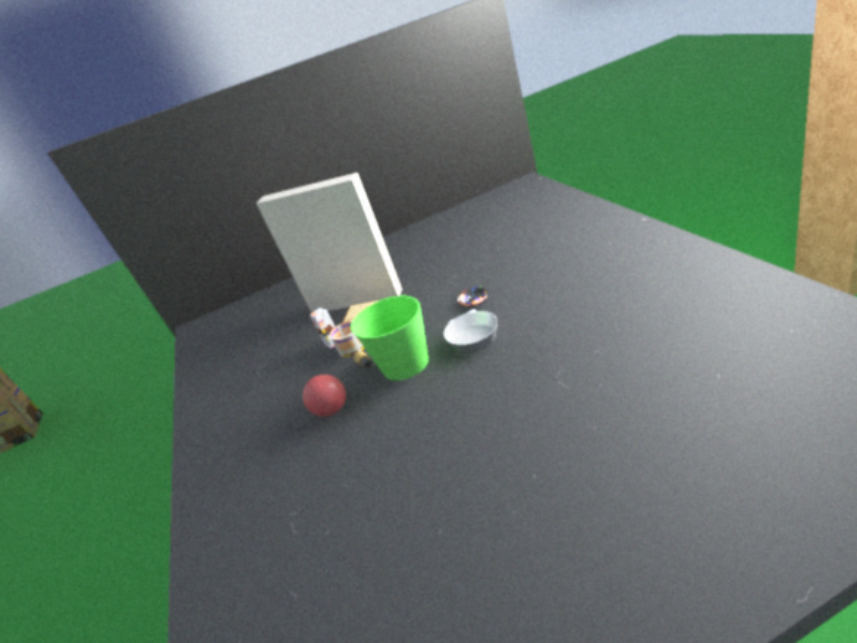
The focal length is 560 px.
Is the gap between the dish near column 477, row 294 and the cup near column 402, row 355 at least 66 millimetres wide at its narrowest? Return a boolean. true
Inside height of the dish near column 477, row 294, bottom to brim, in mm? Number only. 8
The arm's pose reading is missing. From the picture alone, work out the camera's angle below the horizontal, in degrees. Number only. 30
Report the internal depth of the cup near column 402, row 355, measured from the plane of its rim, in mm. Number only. 86
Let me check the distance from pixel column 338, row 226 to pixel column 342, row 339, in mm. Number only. 198
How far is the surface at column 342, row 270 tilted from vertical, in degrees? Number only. 0
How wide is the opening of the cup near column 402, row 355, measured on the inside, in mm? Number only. 96
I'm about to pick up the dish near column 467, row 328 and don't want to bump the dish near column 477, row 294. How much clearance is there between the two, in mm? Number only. 44
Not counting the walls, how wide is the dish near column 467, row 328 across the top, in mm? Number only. 78
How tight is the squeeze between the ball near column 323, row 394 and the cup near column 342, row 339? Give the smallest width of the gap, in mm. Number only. 95
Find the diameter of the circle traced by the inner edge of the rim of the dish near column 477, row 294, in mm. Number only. 46
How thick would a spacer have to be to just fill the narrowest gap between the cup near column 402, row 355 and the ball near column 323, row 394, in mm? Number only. 54
